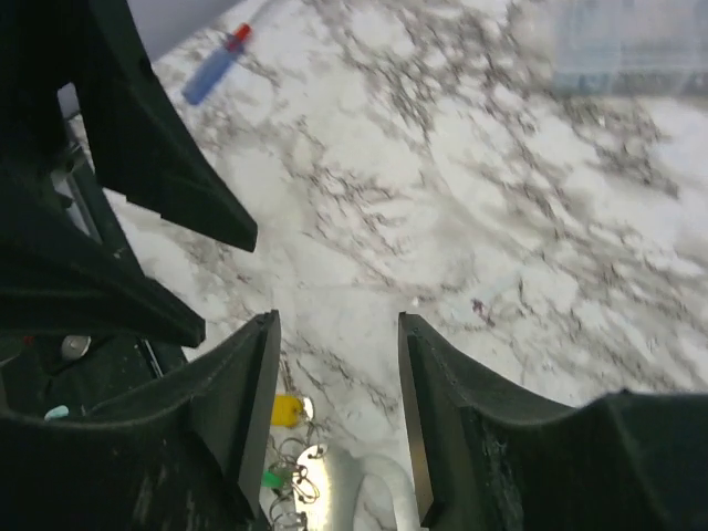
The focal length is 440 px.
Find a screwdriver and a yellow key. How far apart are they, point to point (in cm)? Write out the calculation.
Screwdriver: at (215, 66), depth ≈ 50.5 cm
Yellow key: at (289, 406), depth ≈ 31.6 cm
Difference in the image plane ≈ 35.7 cm
Depth difference = 50.5 − 31.6 = 18.9 cm
Straight-line distance = √(difference in the image plane² + depth difference²) = √(35.7² + 18.9²) = 40.4 cm
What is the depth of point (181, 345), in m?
0.16
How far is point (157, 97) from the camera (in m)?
0.17
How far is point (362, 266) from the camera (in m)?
0.36
